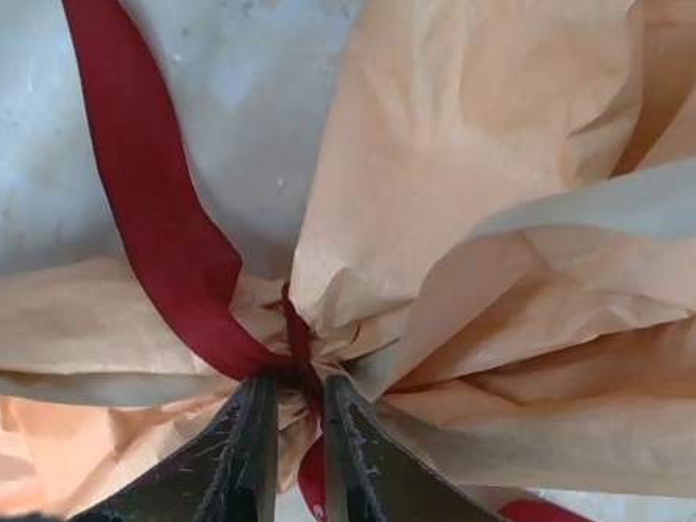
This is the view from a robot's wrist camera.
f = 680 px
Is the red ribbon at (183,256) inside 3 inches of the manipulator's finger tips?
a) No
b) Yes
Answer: b
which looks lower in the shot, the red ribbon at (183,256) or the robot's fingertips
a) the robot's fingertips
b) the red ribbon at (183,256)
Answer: a
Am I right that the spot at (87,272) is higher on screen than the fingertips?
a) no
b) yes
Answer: b
